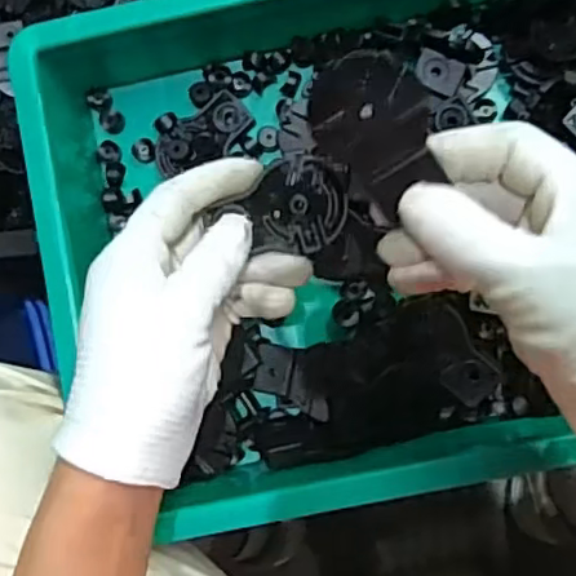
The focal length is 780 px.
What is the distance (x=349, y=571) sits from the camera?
744 millimetres

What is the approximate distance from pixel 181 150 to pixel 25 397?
0.538 ft

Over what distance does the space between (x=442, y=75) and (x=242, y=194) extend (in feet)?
0.506

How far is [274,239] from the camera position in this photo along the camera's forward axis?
34.2 cm

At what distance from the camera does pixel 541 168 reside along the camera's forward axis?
0.907 ft

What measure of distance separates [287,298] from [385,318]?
0.369ft

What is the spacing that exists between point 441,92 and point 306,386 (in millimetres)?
178

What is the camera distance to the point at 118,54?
438 millimetres

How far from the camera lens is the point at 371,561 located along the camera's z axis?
745mm

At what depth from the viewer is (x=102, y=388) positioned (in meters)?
0.300

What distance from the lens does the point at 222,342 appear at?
359 mm

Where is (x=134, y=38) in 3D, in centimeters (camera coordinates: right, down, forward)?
(-8.7, -14.2, 43.2)

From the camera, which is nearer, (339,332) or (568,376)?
(568,376)

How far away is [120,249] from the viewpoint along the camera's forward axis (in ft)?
1.050

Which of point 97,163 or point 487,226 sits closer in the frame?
point 487,226

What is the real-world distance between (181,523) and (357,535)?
0.401 metres

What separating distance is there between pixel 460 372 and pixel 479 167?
0.170 m

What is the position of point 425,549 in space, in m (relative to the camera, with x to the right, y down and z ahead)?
(0.128, 0.242, 0.749)

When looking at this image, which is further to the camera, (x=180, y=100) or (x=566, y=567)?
(x=566, y=567)

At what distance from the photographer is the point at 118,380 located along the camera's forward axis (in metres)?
0.300

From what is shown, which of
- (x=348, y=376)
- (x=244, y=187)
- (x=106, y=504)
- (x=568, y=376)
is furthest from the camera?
(x=348, y=376)

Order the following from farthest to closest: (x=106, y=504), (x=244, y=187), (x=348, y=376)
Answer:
(x=348, y=376) → (x=244, y=187) → (x=106, y=504)

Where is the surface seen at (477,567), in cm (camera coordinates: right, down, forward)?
(17.2, 25.2, 73.2)
